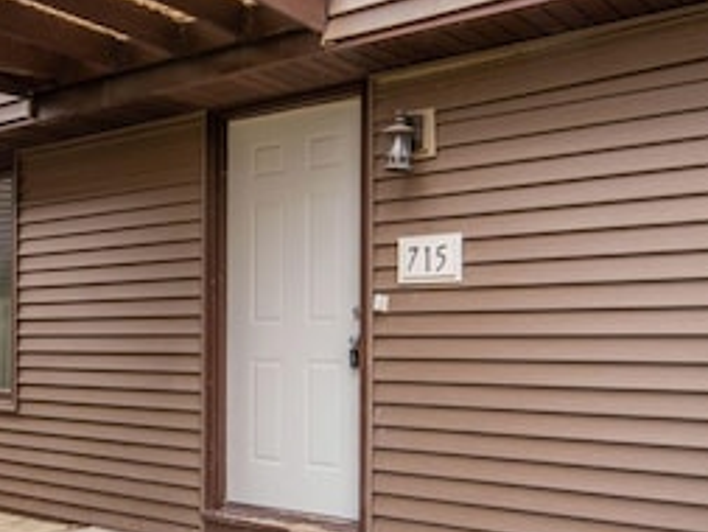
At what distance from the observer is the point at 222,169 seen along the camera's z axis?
15.4 feet

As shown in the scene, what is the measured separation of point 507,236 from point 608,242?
1.35ft

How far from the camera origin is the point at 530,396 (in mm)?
3543

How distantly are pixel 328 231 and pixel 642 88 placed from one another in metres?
1.58

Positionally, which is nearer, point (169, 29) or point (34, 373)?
point (169, 29)

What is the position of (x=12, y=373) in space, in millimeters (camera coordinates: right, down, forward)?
(-2110, 658, 5736)

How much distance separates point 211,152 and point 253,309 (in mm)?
824

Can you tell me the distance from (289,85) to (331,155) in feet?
1.23

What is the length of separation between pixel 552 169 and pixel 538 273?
0.40 m

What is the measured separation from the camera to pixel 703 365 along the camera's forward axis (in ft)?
10.4

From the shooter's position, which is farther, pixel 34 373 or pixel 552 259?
pixel 34 373

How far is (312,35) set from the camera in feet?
12.4

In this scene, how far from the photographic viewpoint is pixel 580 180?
3452 mm

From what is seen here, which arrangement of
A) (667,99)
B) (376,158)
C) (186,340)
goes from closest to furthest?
(667,99)
(376,158)
(186,340)

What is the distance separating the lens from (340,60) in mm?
3879

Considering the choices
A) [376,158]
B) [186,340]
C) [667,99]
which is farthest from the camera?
[186,340]

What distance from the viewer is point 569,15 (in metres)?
3.34

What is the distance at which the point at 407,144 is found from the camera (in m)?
3.82

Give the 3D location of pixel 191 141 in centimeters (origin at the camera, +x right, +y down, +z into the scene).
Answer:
(-84, -65, 478)

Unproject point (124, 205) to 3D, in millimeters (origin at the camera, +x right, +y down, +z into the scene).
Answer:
(-1268, -338, 5094)

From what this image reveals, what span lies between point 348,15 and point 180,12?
673mm

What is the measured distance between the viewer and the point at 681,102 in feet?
10.6

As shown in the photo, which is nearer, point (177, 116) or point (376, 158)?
point (376, 158)
